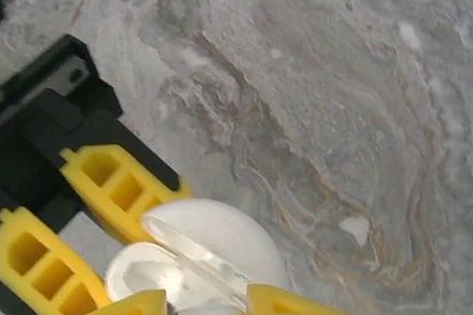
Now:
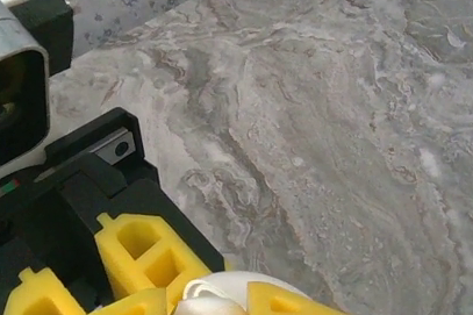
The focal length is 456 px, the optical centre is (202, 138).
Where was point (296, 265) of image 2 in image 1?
[282, 154]
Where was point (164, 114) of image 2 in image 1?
[135, 27]
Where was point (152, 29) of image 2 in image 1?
out of view
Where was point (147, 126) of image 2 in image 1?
[118, 42]
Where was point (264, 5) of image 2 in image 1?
out of view
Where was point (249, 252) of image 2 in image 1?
[234, 148]
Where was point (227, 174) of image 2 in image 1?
[205, 77]
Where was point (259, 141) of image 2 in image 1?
[234, 39]
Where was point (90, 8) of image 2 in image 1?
out of view
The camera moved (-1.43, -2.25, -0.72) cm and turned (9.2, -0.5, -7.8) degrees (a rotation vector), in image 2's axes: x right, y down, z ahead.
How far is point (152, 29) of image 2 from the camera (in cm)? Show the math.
In image 1: out of view, so can't triangulate
Estimated depth ≈ 65.7 cm
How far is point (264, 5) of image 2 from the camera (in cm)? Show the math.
In image 1: out of view, so can't triangulate
Estimated depth ≈ 63.4 cm
